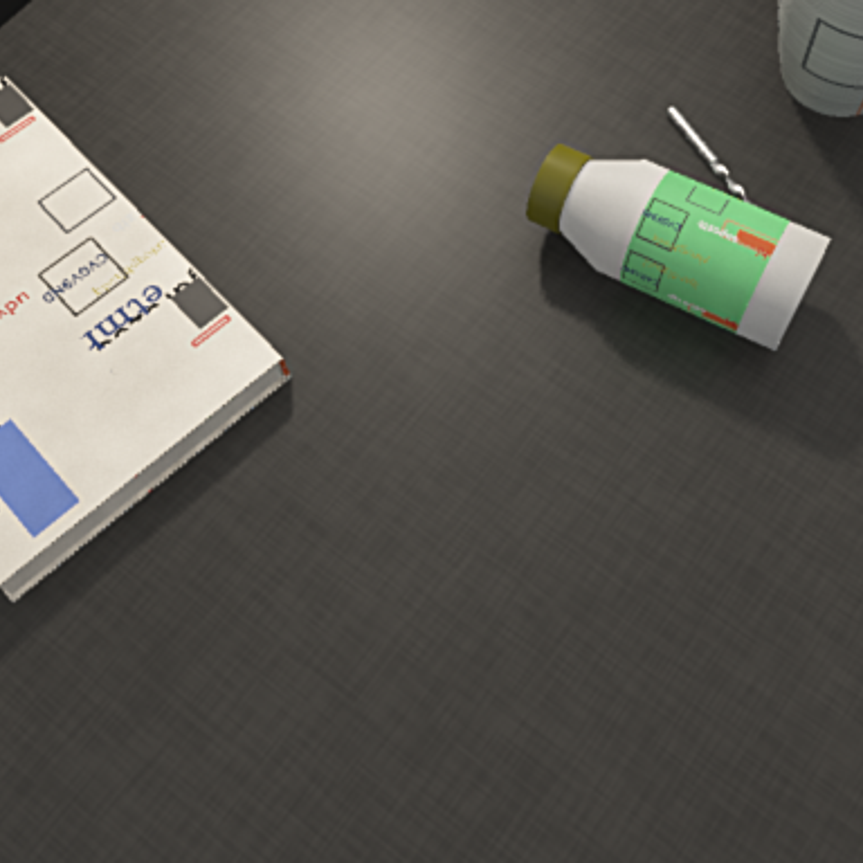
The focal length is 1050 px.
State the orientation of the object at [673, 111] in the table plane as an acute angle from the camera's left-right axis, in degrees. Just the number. 61
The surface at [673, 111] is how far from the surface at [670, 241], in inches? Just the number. 3.6
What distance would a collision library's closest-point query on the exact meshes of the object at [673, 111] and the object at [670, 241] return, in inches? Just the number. 0.6
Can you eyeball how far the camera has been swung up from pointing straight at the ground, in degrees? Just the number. 23
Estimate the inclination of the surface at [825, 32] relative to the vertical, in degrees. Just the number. 7
